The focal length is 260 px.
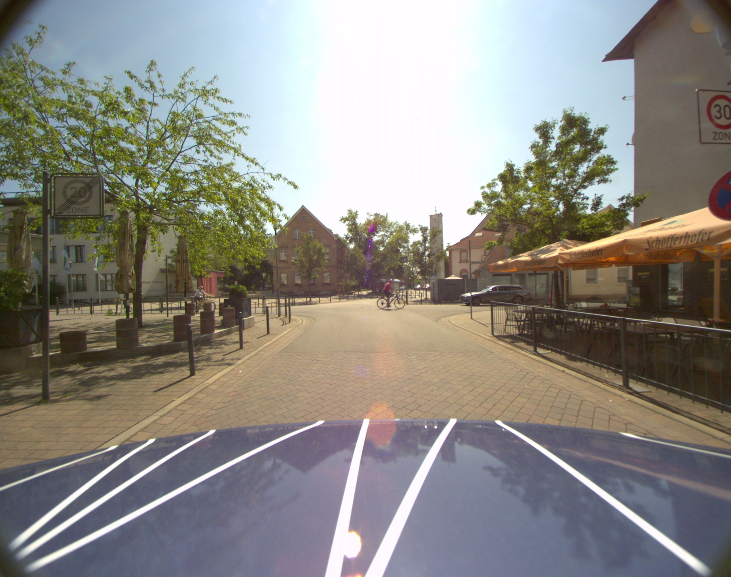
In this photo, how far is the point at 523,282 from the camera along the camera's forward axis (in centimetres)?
2274

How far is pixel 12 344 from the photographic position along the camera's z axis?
4.73 metres

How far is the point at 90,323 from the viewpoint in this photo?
10.7m

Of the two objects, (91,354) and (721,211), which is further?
(91,354)

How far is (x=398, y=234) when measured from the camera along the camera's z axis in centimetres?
4305

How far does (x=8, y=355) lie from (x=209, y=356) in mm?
3181

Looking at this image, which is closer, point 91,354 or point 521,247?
point 91,354

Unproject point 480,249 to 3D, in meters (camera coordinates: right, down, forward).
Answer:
(17.08, -6.32, 38.55)

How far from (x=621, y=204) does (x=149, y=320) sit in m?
18.9

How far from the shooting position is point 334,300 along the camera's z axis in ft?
101

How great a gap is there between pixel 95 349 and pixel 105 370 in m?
1.57

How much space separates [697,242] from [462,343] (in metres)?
4.94

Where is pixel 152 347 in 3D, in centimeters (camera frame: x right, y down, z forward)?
(-516, 135, 618)

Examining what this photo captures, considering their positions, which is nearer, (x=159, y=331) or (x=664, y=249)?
(x=664, y=249)

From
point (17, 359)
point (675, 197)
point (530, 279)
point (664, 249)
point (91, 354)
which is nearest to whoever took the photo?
point (664, 249)

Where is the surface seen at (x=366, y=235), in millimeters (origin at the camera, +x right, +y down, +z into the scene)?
(-14, -11235, 51505)

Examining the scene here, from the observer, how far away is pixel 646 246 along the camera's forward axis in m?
3.99

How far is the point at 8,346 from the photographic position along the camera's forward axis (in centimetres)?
468

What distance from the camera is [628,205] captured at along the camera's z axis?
8081mm

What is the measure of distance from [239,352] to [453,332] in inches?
275

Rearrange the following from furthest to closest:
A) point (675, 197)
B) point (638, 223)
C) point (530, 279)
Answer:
point (530, 279), point (638, 223), point (675, 197)

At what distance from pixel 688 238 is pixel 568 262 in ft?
6.00

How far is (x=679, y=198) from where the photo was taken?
384 inches
